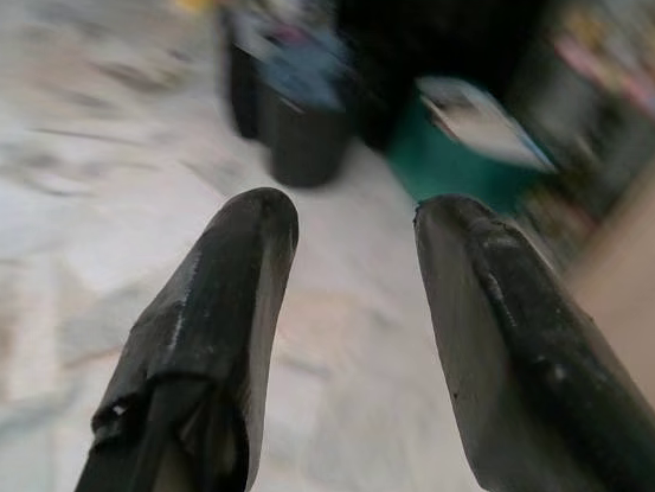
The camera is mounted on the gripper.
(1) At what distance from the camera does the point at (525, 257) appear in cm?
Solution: 7
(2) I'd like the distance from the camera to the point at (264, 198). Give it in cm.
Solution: 8
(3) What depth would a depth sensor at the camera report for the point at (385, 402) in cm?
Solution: 88
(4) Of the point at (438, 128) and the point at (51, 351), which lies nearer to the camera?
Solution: point at (51, 351)
